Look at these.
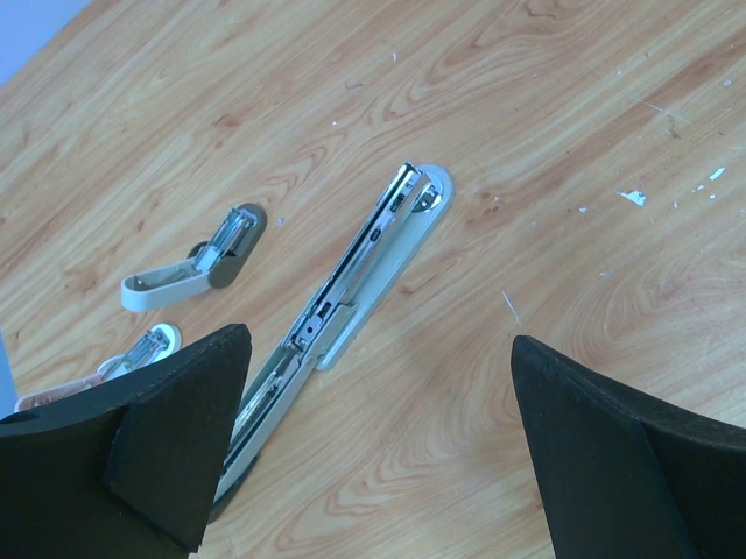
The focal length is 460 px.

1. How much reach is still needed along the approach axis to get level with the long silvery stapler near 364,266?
107 millimetres
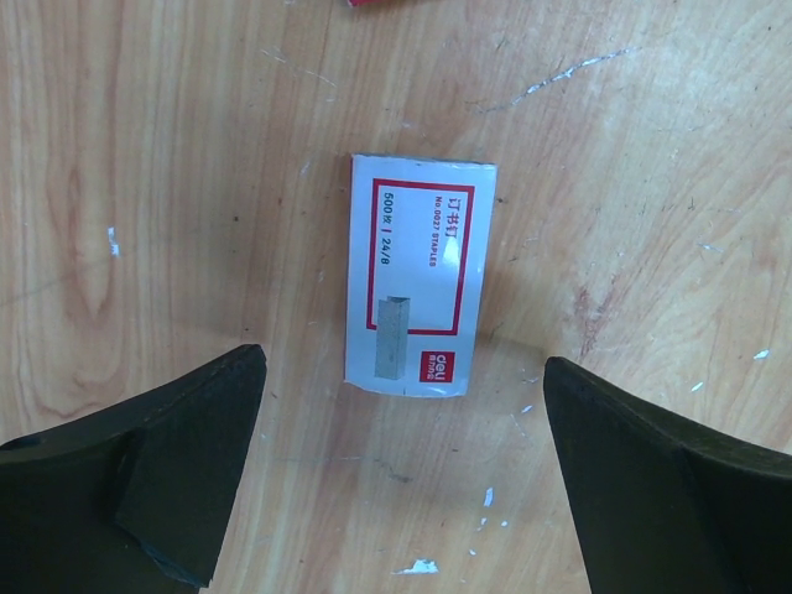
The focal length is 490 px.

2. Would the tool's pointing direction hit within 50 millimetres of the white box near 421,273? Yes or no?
yes
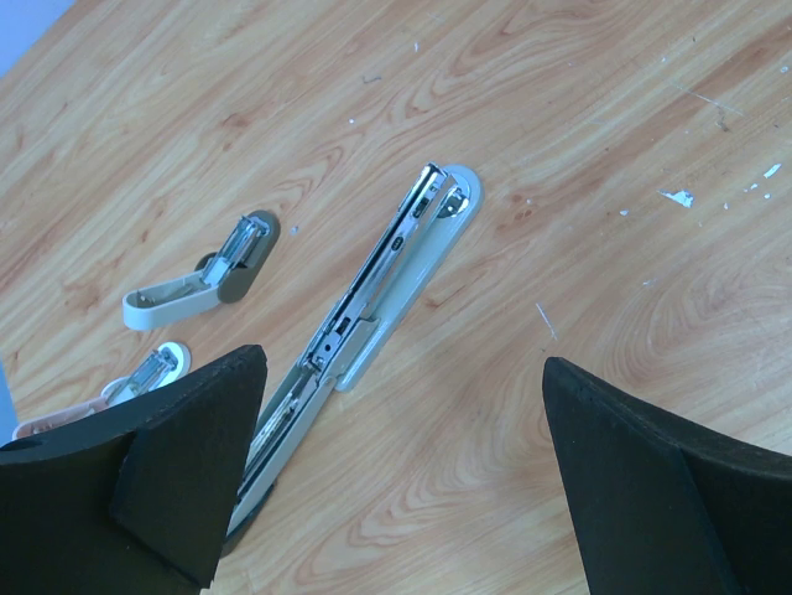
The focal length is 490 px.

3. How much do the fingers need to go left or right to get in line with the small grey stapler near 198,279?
left 136 millimetres
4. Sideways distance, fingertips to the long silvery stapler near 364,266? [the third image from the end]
left 11 millimetres
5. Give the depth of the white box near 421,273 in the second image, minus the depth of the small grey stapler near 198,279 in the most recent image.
-181 millimetres
